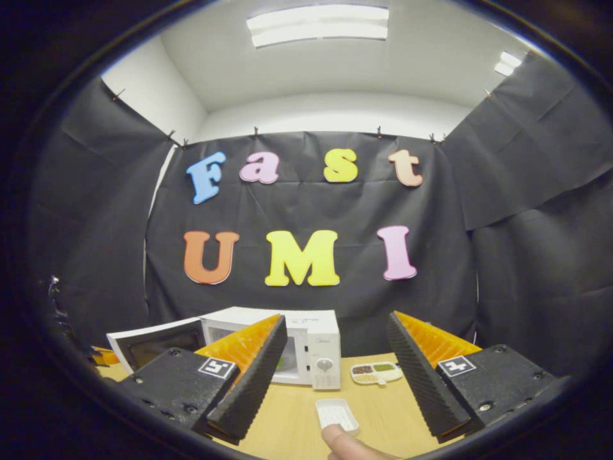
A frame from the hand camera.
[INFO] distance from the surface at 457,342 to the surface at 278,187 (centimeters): 109.6
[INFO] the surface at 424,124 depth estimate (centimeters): 148.2
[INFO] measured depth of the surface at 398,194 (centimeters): 99.6
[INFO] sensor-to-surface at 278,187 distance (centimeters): 108.8
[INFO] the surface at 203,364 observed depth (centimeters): 6.4
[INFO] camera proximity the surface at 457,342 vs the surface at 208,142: surface at 457,342
